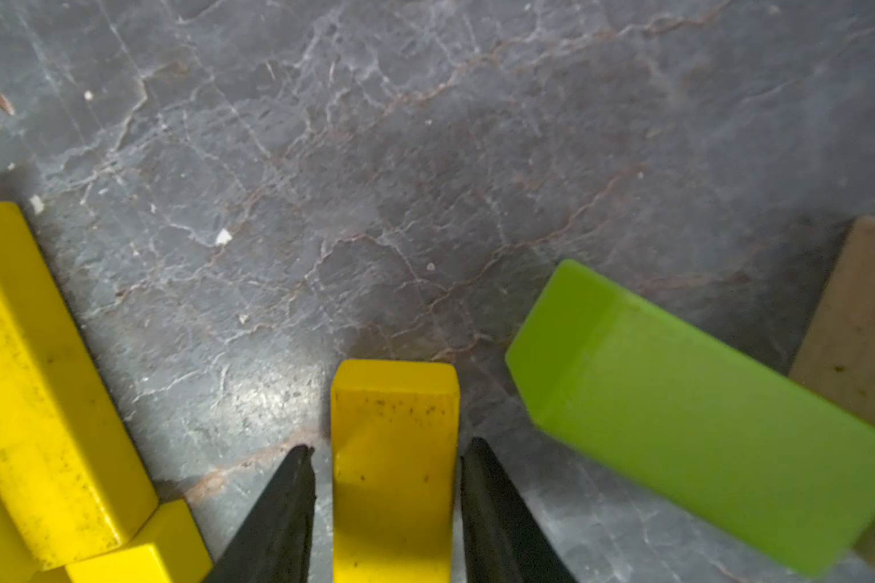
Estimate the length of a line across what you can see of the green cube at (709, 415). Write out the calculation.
Actual size ~ 2.7 cm
Edges: (665, 496), (743, 355)
Size in the image = sqrt((743 - 665)**2 + (496 - 355)**2) = 161 px
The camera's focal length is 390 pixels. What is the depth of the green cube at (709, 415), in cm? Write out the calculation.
Distance = focal length * actual size / size in the image = 390 * 2.7 / 161 = 6.5 cm
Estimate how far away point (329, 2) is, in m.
0.090
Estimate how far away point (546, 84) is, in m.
0.088
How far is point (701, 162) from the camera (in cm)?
8.8
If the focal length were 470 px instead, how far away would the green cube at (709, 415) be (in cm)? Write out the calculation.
Distance = focal length * actual size / size in the image = 470 * 2.7 / 161 = 7.9 cm
